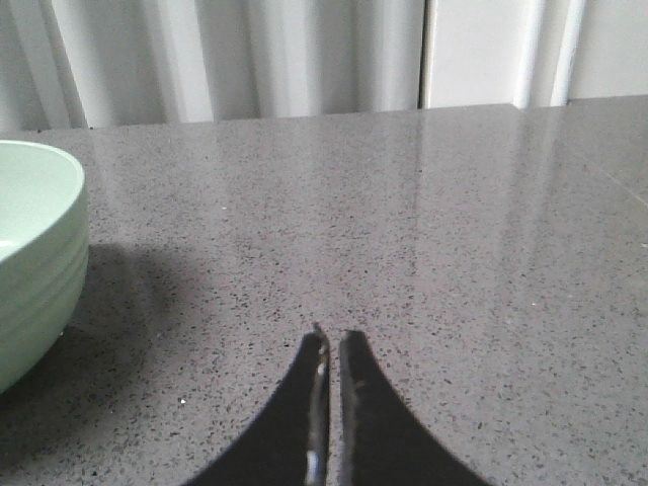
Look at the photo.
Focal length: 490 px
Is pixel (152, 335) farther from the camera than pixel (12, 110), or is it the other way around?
pixel (12, 110)

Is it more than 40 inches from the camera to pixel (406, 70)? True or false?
false

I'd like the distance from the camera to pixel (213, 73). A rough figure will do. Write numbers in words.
twenty-five inches

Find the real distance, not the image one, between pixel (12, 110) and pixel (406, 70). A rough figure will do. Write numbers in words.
twenty inches

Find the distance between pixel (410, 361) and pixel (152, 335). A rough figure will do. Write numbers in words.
six inches

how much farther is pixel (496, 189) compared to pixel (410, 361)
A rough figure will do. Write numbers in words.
seven inches

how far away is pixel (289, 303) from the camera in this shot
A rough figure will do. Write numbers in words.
twelve inches

